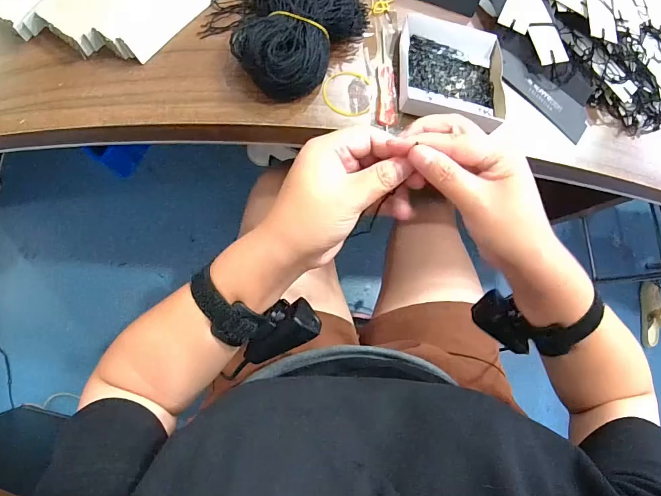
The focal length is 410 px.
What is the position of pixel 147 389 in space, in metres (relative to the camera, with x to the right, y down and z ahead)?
(-0.145, 0.111, 0.291)

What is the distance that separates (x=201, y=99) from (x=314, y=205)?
6.74 inches

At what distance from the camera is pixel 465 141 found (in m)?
0.256

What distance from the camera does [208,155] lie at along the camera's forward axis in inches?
43.15

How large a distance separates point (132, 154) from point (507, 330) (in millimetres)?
1086

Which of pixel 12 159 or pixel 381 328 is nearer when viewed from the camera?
pixel 381 328

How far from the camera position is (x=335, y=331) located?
518 millimetres

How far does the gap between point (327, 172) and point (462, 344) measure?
1.117 feet

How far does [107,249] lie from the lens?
1.064m

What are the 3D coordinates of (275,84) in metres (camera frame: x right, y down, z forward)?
(-0.044, -0.134, 0.318)

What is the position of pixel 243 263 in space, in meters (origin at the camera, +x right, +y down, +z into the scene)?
(-0.060, 0.010, 0.279)

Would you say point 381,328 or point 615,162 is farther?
point 381,328

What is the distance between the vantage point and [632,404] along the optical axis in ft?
0.904

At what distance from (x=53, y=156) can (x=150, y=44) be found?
3.098ft

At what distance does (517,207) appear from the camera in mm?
243

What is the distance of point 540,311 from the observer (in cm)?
27.9

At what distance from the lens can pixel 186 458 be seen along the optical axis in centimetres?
20.0

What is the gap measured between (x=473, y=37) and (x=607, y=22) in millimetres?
159

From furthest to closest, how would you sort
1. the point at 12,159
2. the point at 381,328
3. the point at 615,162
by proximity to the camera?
the point at 12,159 → the point at 381,328 → the point at 615,162

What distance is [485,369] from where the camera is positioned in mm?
492

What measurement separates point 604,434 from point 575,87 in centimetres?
36.0

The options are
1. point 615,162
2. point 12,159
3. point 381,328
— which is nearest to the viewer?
point 615,162
